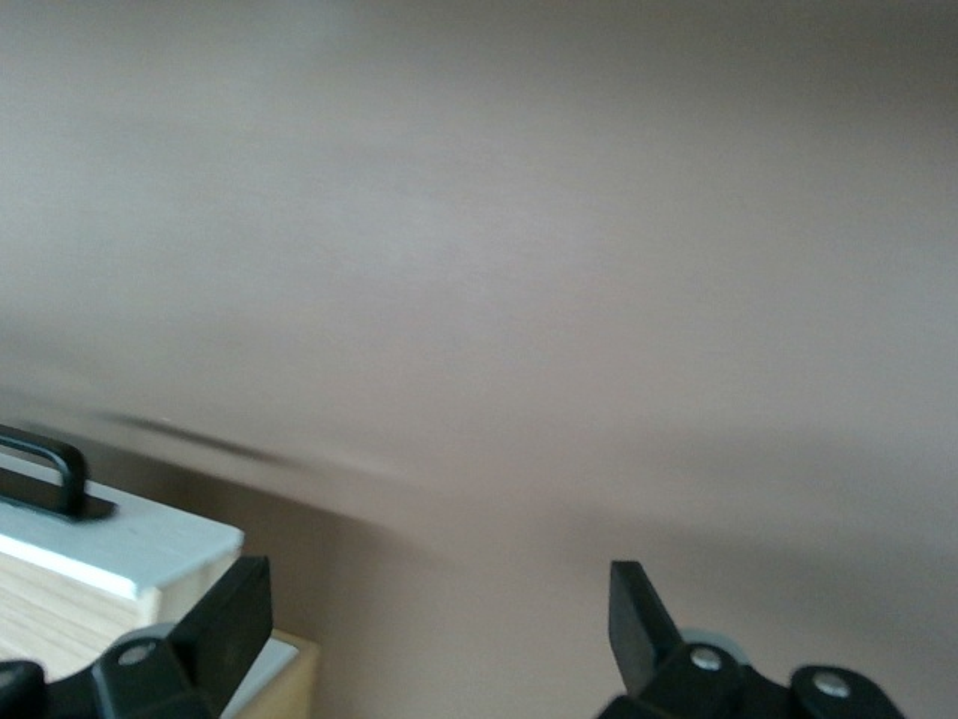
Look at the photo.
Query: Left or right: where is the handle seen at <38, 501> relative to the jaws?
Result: Left
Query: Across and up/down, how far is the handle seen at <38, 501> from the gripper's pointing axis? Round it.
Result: Left: 24 centimetres; down: 4 centimetres
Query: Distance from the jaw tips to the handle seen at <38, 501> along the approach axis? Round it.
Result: 16 centimetres
